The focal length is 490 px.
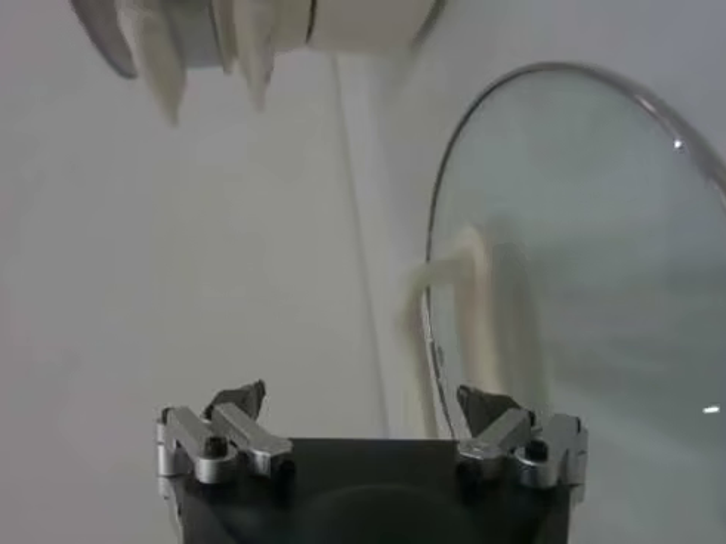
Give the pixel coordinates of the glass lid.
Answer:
(606, 297)

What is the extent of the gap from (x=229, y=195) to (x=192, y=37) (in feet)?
1.323

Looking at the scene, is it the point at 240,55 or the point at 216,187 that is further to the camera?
the point at 216,187

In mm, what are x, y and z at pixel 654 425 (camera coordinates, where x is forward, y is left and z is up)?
(213, -125, -66)

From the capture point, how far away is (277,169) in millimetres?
675

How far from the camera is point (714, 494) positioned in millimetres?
189

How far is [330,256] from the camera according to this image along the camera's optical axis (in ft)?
2.200

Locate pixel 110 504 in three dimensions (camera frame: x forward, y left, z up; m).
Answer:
(0.573, 0.309, -0.284)

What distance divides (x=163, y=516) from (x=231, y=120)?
52.3cm

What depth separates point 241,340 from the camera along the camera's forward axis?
632 mm

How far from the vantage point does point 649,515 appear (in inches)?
8.76

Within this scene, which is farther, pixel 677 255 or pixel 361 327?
pixel 361 327

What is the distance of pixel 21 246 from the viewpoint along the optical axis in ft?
1.955

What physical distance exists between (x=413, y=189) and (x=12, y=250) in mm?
511

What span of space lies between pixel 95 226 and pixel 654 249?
0.626 m

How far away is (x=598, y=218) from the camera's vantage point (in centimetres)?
22.5

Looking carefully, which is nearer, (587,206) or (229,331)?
(587,206)

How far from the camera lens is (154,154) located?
0.644 meters
